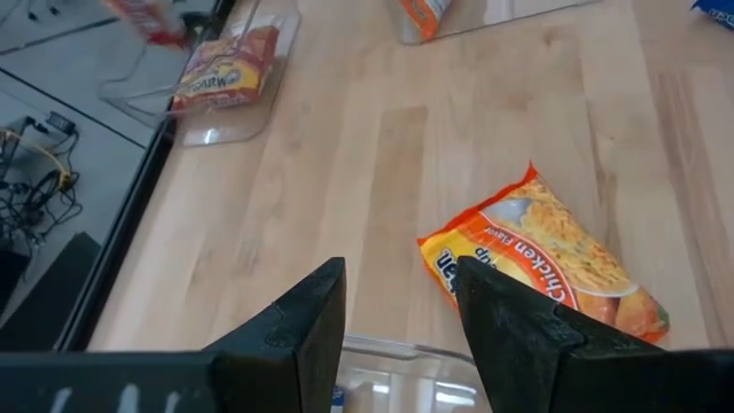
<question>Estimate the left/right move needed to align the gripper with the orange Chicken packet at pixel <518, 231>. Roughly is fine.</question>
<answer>92 mm right.</answer>
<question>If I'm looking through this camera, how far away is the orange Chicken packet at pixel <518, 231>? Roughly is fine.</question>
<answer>Roughly 257 mm.</answer>
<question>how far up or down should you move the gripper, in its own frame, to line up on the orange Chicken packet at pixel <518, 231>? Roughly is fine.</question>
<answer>46 mm down.</answer>
